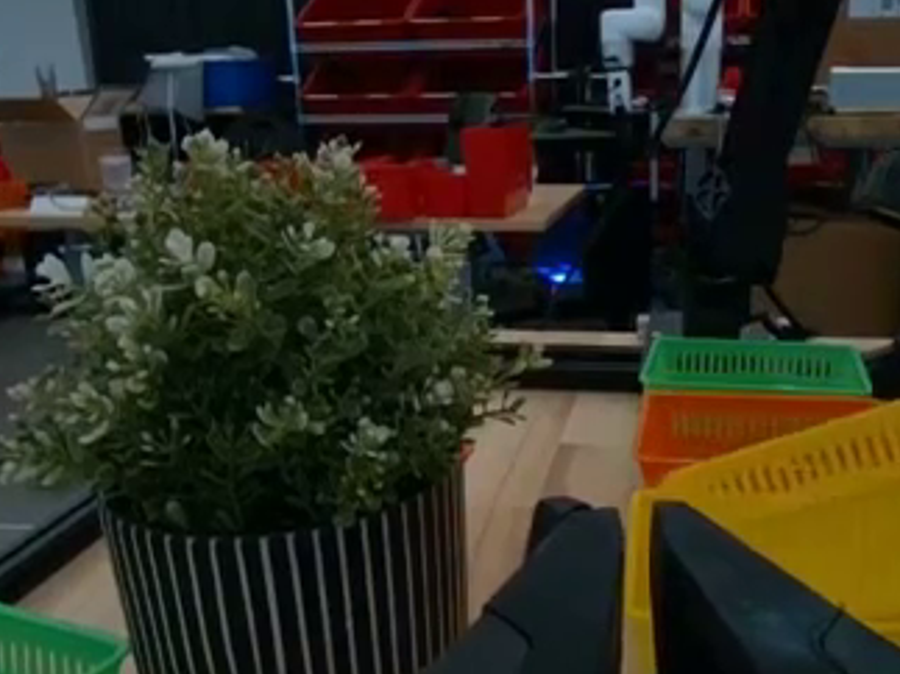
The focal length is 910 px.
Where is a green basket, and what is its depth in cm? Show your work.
Position in the image: (742, 360)
Edges: (645, 362), (865, 370)
Apparent size = sqrt((865 - 645)^2 + (370 - 362)^2) = 220 px
Actual size ≈ 15.9 cm
Distance from the camera = focal length * actual size / apparent size = 910 * 15.9 / 220 = 65.8 cm
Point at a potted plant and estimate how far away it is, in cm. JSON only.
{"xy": [277, 380], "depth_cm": 27.6}
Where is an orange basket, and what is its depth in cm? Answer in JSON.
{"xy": [700, 424], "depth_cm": 58.1}
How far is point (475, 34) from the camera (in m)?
2.961
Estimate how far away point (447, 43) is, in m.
2.936
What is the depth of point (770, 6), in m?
0.568
